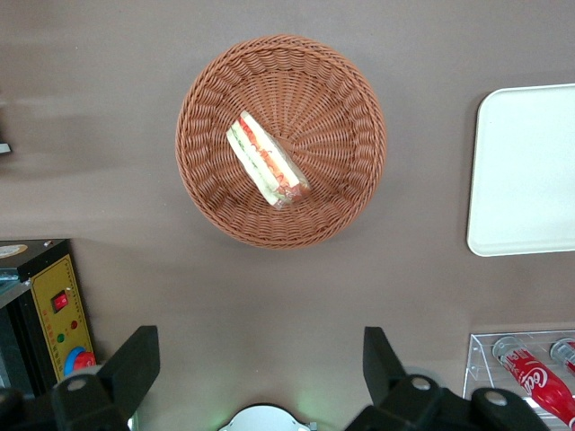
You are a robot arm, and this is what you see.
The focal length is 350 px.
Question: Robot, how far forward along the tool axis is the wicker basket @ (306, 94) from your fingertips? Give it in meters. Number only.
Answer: 0.370

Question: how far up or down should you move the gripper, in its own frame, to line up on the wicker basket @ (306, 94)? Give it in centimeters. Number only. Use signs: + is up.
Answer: 17.4

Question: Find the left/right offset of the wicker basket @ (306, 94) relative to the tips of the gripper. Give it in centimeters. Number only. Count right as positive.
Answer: 3.8

